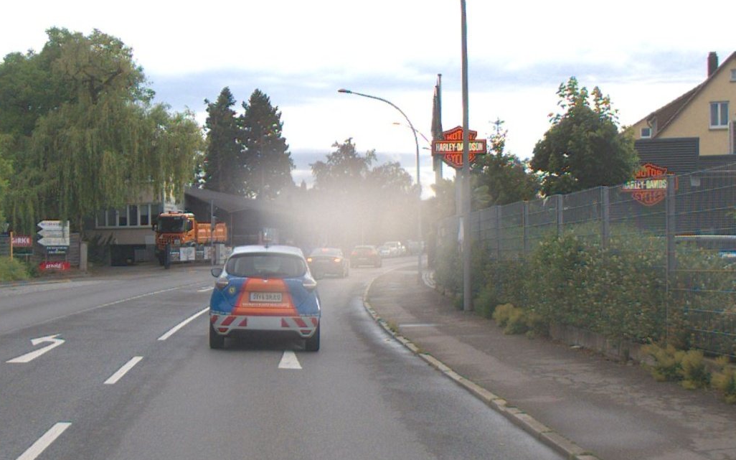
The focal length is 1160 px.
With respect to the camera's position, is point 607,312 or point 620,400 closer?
point 620,400

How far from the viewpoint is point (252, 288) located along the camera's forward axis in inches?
662

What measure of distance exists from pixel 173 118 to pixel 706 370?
61572mm

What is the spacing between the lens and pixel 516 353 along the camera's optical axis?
52.4 ft

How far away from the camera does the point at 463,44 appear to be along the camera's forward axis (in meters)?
26.3

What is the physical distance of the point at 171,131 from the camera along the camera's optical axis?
7026 cm

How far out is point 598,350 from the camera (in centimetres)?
1587

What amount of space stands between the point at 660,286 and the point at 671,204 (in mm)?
966

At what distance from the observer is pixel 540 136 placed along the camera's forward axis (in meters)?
28.5

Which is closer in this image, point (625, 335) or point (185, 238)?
point (625, 335)

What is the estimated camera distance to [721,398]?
435 inches

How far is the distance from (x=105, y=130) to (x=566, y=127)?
4486 centimetres

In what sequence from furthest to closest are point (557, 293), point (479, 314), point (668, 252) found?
1. point (479, 314)
2. point (557, 293)
3. point (668, 252)

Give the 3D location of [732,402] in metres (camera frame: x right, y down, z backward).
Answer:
(3.25, 1.48, -10.74)

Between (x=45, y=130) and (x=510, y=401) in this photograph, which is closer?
(x=510, y=401)

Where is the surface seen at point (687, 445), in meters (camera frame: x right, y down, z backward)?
(2.35, 1.52, -8.84)

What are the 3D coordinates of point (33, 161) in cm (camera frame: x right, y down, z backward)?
(-1987, -392, -6748)

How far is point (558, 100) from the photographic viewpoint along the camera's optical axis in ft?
92.6

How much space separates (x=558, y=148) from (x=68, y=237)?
44748 millimetres

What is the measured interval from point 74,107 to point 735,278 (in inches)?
2362

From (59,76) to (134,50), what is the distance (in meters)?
6.86

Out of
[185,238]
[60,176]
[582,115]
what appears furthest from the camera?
[185,238]

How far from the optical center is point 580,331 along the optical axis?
17.1 meters
